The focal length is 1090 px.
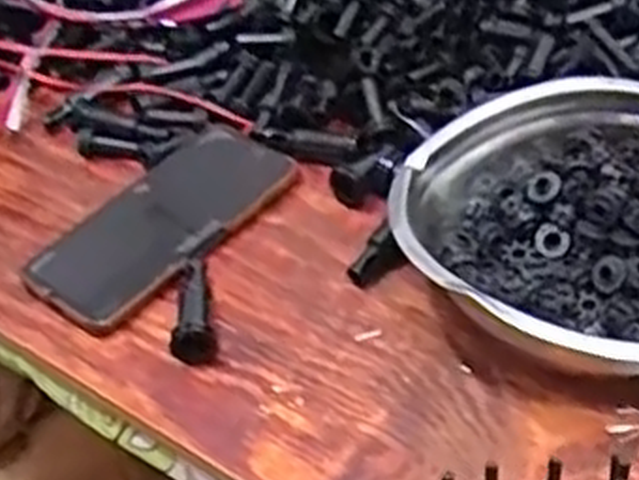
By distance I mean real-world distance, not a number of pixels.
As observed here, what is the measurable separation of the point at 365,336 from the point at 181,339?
9.8 centimetres

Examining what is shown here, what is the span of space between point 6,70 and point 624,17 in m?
0.429

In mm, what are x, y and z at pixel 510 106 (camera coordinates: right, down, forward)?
(110, -76, 628)

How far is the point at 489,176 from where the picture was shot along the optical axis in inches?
25.25

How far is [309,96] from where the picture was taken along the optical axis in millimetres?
727

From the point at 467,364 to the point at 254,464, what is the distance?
120mm

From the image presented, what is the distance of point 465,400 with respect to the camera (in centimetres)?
54.1

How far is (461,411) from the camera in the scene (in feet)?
1.753

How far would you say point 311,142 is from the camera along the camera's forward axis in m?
0.698

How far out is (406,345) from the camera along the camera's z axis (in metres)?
0.578

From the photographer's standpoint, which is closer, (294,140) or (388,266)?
(388,266)

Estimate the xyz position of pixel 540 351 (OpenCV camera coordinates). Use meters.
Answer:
(0.107, 0.053, 0.517)

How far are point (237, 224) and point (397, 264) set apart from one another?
105 millimetres

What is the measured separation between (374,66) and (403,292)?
0.164 m

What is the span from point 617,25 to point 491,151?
139 millimetres

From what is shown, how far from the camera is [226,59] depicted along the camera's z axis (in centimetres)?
76.3

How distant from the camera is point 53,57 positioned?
78.4 centimetres

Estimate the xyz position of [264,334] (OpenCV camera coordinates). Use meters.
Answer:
(-0.030, 0.052, 0.598)

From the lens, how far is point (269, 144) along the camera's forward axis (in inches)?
27.81
